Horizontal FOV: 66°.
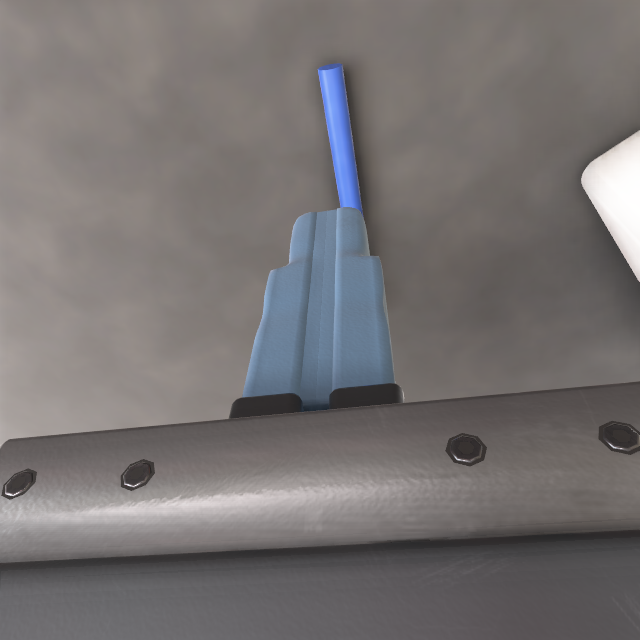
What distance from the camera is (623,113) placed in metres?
0.249

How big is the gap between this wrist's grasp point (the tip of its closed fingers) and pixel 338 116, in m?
0.122

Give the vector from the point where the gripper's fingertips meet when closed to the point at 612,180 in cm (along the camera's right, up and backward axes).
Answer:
(13.9, 4.7, -8.9)

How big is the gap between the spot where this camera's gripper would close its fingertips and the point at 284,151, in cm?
13.8

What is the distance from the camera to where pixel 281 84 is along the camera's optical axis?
0.811 ft

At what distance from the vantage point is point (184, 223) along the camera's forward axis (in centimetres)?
29.8

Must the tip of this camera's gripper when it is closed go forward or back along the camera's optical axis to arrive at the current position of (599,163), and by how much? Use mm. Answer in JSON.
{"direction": "forward", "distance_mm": 103}

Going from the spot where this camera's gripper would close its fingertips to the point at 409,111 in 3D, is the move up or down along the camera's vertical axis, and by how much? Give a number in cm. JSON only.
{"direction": "up", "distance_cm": 8.6}

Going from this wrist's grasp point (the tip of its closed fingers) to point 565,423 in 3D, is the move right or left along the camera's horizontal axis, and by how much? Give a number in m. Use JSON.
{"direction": "right", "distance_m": 0.026}

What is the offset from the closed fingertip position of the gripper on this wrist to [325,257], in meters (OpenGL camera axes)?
(-0.003, -0.006, 0.030)

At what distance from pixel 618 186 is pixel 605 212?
0.052 ft

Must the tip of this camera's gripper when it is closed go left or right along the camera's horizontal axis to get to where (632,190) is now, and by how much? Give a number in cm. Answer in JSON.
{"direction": "right", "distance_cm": 14.0}

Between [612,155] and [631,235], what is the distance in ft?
0.188

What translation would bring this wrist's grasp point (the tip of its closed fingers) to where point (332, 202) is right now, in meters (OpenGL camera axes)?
(0.003, 0.047, -0.134)

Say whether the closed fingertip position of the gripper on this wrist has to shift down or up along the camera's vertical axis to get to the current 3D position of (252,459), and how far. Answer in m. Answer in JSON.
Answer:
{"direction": "down", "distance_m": 0.040}

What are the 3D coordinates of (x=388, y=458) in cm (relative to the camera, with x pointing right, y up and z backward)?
(0.9, -1.7, -6.1)

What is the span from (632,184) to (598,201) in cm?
2.1

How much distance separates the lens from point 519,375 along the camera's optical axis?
0.365m

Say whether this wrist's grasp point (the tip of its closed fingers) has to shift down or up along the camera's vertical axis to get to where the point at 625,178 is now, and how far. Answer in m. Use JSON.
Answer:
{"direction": "up", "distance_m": 0.046}

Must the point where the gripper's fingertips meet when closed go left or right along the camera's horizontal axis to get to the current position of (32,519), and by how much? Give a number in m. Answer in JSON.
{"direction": "left", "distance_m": 0.042}
